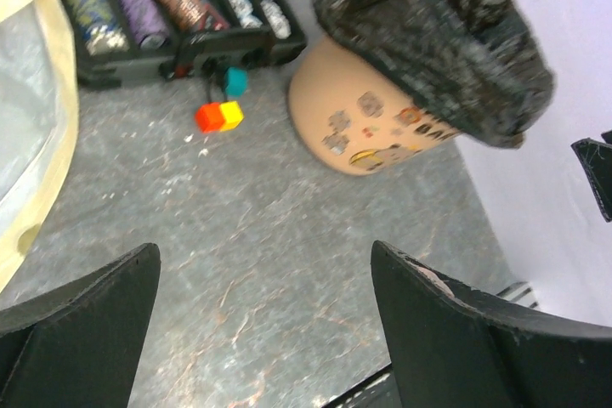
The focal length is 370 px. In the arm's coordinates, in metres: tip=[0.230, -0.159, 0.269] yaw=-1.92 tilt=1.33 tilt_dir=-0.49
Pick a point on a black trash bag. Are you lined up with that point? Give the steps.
Black trash bag: at (454, 48)
Where the gripper would land, going straight down: (134, 316)
Offset right in the picture ≈ 0.201 m
Offset up in the picture ≈ 0.219 m
Picture right, in the arm's axes = (cos(yaw), sin(yaw)) = (cos(-1.92), sin(-1.92)) = (-0.342, -0.940)
Picture up, in the arm's axes = (-sin(yaw), cos(yaw)) = (0.940, -0.342)
Move = offset right · picture right + offset up · picture up = 0.201 · (-0.342, -0.940) + 0.219 · (0.940, -0.342) = (0.137, -0.264) m
Target = tip + move = (0.230, -0.159) + (0.137, -0.264) = (0.367, -0.423) m
Distance to move = √(0.137² + (-0.264)²) = 0.297 m
Lined up (within 0.02 m)? 0.297 ≥ 0.02, so no
